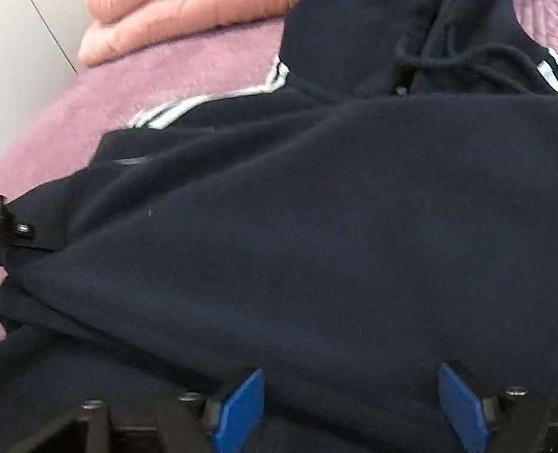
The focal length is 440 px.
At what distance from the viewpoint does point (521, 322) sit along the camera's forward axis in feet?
0.410

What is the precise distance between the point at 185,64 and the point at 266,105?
222mm

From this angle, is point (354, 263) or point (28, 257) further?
point (28, 257)

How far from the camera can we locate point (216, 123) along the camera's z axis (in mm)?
339

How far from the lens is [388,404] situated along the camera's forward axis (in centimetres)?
13.0

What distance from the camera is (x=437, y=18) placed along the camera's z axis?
0.975 ft

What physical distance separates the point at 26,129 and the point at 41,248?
0.418 m

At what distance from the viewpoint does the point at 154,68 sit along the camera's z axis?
1.729ft

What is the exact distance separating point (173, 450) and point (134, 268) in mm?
168

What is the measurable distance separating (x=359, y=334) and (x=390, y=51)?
234 mm

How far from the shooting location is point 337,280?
160 mm

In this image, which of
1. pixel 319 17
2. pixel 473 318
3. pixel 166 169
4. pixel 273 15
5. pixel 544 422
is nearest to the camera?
pixel 544 422

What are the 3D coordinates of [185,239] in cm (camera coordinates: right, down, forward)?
(-4.7, 0.6, 21.8)

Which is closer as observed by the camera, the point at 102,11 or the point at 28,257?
the point at 28,257

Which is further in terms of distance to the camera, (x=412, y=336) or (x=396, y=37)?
(x=396, y=37)

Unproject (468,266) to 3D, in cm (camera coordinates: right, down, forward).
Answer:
(6.5, 1.3, 14.2)

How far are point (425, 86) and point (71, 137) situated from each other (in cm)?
41.4

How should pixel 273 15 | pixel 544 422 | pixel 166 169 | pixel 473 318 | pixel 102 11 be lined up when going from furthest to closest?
pixel 102 11, pixel 273 15, pixel 166 169, pixel 473 318, pixel 544 422

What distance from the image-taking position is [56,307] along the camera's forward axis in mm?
248

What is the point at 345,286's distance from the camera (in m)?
0.158

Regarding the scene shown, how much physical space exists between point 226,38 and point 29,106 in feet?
3.392

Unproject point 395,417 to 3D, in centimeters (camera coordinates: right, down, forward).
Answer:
(3.6, 6.1, 12.7)

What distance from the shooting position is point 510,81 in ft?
0.838
